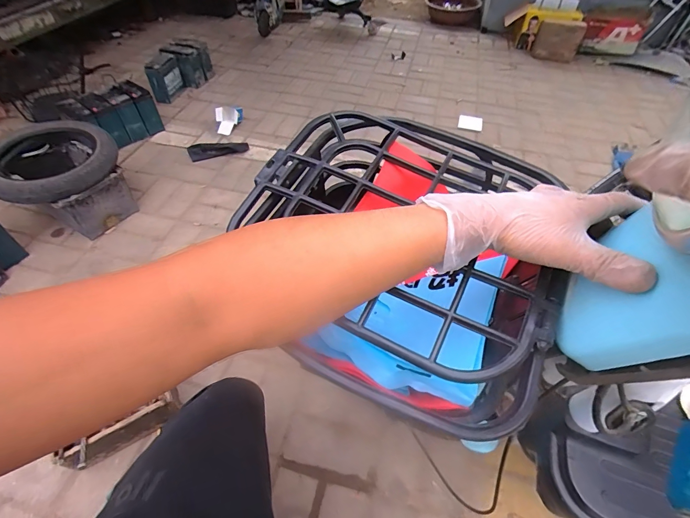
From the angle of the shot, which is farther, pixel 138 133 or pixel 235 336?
pixel 138 133

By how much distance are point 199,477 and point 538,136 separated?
1.723 m

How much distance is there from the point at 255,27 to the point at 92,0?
2.816ft

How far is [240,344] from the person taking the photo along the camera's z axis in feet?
0.815

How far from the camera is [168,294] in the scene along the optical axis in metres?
0.221

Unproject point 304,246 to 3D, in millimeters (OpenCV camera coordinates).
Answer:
(-28, -8, 244)

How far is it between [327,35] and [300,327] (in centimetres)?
260.2

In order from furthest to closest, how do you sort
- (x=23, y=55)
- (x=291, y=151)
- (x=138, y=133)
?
(x=23, y=55), (x=138, y=133), (x=291, y=151)

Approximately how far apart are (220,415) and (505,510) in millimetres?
590

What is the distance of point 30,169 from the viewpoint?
116.9cm

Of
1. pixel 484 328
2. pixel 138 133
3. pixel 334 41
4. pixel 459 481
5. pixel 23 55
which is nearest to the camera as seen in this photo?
pixel 484 328

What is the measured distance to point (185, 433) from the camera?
54.8 centimetres

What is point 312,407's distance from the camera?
31.68 inches

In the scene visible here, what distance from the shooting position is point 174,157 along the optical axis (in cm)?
142.1

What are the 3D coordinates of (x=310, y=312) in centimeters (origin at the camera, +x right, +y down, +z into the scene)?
(-2.5, 3.9, 25.5)

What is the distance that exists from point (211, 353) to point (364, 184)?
0.216 metres

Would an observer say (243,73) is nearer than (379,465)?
No

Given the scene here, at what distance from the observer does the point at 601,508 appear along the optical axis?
0.466 m

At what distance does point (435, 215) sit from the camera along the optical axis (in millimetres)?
271

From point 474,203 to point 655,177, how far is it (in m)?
0.120

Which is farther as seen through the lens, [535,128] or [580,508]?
[535,128]

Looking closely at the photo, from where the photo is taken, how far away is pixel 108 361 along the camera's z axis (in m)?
0.189

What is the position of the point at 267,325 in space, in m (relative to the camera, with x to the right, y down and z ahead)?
(-0.054, 0.047, 0.247)
